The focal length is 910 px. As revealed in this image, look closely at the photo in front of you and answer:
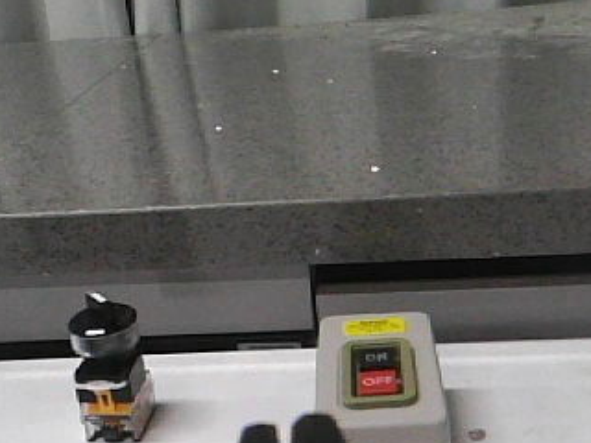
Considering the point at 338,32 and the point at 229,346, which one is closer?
the point at 229,346

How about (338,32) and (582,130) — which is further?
(338,32)

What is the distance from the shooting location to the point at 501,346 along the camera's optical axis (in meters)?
0.53

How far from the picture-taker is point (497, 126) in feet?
2.02

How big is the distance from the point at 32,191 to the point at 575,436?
343 millimetres

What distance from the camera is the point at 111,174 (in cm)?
58.1

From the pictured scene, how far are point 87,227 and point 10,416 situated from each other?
11.2cm

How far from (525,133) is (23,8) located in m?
0.77

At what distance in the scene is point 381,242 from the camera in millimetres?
507

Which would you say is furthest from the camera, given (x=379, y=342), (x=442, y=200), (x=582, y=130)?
(x=582, y=130)

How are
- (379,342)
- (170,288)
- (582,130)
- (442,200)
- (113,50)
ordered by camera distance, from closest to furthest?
1. (379,342)
2. (442,200)
3. (170,288)
4. (582,130)
5. (113,50)

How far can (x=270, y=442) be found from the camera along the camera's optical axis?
0.10 m

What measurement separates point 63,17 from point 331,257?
73.0cm

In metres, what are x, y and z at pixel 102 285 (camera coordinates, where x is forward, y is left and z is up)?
(0.539, 0.115, -0.038)

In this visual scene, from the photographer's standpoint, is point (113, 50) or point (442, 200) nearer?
point (442, 200)

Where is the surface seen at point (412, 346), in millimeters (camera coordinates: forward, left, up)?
(431, -56, -59)

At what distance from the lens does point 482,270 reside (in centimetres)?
52.6

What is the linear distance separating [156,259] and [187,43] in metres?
0.55

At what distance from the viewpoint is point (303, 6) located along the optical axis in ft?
3.72

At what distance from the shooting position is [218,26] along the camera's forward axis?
1125 millimetres

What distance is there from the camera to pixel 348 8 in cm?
111.1

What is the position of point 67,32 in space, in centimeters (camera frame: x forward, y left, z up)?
(112.6, 28.1, 23.3)

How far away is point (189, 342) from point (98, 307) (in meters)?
0.11
